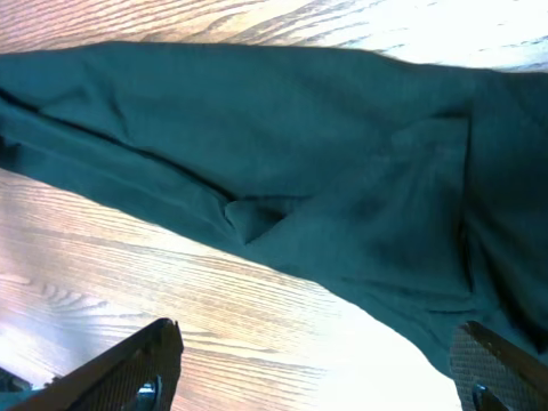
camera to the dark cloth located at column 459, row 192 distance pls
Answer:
18.9 cm
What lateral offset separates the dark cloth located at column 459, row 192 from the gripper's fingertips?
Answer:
right by 7.3 cm
